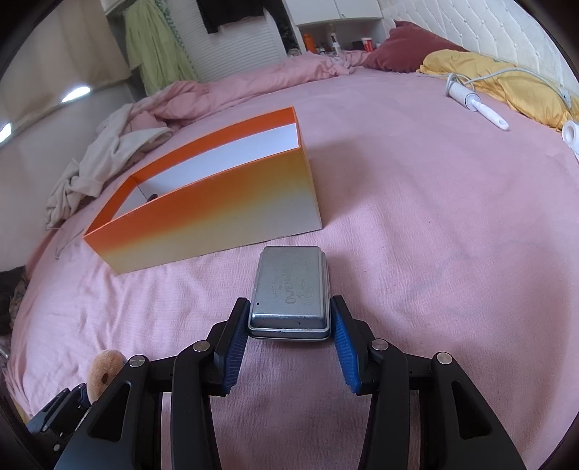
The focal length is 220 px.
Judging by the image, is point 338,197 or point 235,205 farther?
point 338,197

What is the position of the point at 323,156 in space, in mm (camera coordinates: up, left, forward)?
(100, -38, 233)

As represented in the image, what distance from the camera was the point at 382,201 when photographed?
0.159 meters

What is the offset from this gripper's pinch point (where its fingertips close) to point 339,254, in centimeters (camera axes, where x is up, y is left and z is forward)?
(3.1, -3.1, 1.1)

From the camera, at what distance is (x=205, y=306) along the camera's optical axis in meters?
0.143

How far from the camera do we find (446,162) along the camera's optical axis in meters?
0.168

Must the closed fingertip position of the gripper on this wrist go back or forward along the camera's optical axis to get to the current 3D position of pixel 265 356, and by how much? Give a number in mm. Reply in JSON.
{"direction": "back", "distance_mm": 21}

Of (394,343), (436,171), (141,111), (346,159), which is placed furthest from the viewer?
(141,111)

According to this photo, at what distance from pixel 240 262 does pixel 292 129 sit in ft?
0.508

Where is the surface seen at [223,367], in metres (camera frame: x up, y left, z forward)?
(-0.043, 0.023, 0.067)

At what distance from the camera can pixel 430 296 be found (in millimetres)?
101

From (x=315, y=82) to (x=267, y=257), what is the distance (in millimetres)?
894

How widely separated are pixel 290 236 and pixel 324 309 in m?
0.076

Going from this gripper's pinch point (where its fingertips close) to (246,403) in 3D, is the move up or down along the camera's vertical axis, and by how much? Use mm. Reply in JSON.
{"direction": "down", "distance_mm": 45}

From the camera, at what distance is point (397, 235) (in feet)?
0.440

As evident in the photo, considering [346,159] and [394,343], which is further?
[346,159]

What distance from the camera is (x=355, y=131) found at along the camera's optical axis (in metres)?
0.260

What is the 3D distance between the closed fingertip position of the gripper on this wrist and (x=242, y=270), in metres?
0.047

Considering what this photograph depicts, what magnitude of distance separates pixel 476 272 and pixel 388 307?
0.062 metres

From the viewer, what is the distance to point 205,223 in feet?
0.506

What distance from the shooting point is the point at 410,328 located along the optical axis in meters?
0.094

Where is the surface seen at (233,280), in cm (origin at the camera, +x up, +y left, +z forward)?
(-2.5, 3.9, 15.2)

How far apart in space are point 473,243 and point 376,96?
42.1 cm

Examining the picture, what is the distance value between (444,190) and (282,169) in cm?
13.2

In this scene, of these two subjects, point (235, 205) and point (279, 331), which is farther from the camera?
point (235, 205)

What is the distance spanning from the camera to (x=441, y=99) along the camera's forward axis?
30.1 centimetres

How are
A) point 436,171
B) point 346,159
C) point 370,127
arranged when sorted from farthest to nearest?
point 370,127
point 346,159
point 436,171
